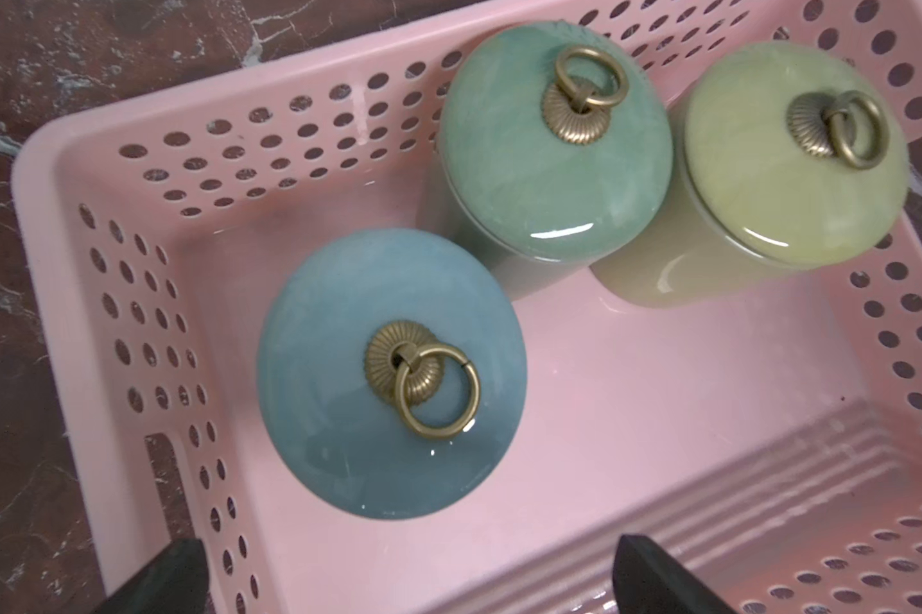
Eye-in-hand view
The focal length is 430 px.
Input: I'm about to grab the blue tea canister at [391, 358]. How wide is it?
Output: about 0.078 metres
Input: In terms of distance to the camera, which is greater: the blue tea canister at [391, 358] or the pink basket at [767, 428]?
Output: the pink basket
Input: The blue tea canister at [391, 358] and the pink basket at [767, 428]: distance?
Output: about 0.222 metres
